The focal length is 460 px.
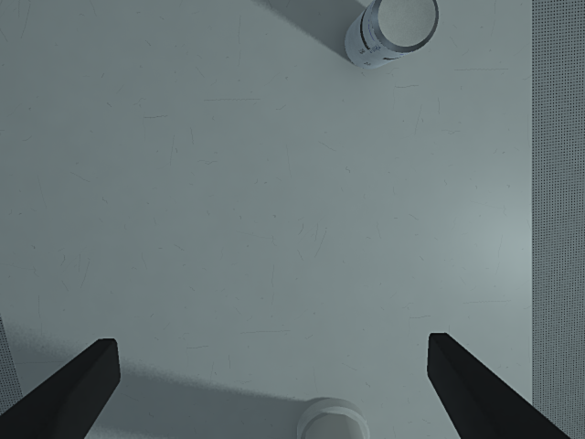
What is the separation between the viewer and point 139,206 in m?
0.506

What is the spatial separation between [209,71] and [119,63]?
93 millimetres

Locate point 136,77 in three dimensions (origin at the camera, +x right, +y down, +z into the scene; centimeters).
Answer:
(-16.3, -14.8, 47.6)

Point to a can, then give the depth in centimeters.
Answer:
[390,31], 35.3 centimeters

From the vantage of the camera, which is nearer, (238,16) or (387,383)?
(238,16)

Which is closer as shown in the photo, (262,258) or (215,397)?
(262,258)

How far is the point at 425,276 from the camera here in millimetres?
543

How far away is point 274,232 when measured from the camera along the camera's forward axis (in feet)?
1.709

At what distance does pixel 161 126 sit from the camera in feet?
1.603

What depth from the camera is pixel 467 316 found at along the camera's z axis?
0.558 metres

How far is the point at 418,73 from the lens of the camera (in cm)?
49.1

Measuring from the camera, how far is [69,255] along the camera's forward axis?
0.514 m

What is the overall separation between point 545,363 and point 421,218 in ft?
3.999

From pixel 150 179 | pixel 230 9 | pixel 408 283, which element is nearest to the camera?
pixel 230 9

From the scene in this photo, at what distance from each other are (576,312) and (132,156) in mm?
1444

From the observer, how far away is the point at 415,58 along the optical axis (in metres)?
0.488

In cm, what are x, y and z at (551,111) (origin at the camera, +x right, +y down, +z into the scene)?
(72.4, -30.3, 127.3)

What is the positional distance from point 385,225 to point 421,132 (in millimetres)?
112
